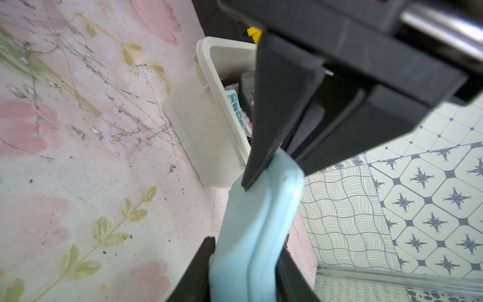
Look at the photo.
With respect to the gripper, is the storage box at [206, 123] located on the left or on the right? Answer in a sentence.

To line up with the storage box, the gripper must shift left.

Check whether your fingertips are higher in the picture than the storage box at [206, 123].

No.

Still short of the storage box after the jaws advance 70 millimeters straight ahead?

Yes.

